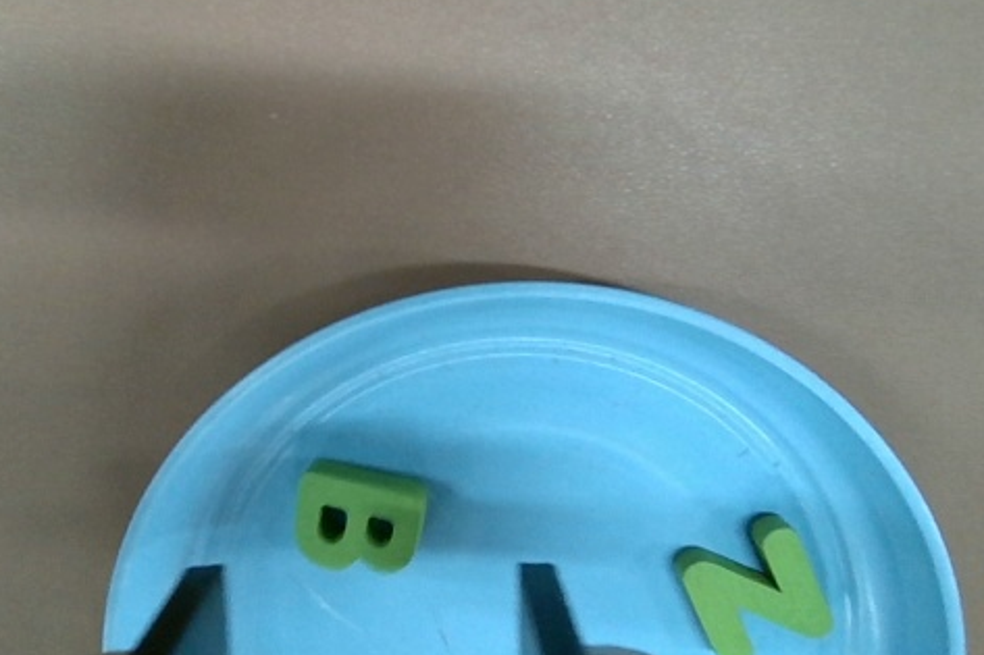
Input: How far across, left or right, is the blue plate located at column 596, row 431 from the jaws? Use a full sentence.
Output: Taken left-right from the claw, the blue plate is located 0.052 metres to the right.
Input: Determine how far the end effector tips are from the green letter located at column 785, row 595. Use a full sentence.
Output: The gap from the gripper tips to the green letter located at column 785, row 595 is around 0.103 metres.
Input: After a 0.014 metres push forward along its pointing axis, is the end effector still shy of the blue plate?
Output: Yep
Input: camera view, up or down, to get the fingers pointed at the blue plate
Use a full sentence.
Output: To line up on the blue plate, the camera view shows the gripper should go up.
